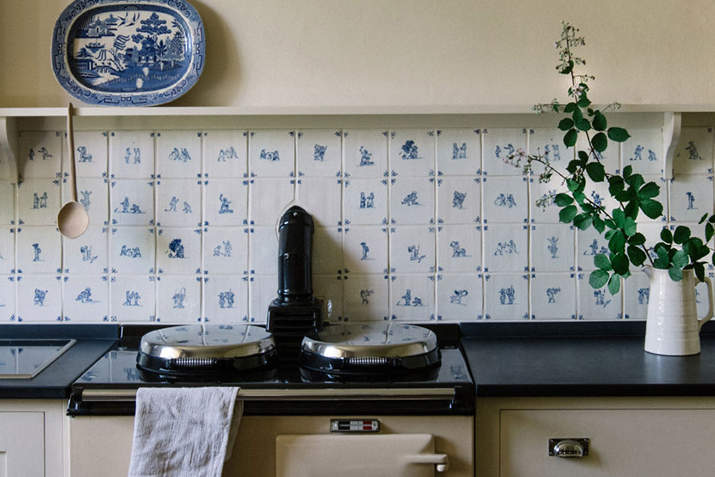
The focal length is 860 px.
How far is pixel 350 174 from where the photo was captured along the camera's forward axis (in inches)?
86.2

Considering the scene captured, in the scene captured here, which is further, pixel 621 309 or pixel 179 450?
pixel 621 309

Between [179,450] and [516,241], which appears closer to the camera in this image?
[179,450]

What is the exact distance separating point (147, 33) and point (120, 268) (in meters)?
0.60

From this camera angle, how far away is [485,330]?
219 cm

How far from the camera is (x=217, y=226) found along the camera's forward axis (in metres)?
2.21

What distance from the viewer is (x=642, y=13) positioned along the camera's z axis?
2.15 m

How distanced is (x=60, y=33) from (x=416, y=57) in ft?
2.92

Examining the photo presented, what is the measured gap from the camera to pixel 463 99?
2.17 m

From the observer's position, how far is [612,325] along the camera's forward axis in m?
2.18

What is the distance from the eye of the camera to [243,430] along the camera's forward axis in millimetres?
1716

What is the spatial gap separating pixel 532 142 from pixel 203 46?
86 cm

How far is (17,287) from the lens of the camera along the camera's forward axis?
2.22 m

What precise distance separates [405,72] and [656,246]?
748 mm

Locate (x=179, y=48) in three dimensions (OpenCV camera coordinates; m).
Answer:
(-0.44, -0.47, 2.15)

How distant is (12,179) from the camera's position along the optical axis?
7.17 feet

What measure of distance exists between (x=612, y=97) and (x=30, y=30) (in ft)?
4.88

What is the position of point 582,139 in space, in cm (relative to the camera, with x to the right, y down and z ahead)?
(57, -25, 218)

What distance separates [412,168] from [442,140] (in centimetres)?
11

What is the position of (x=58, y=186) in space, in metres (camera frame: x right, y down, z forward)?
(-0.76, -0.13, 2.21)
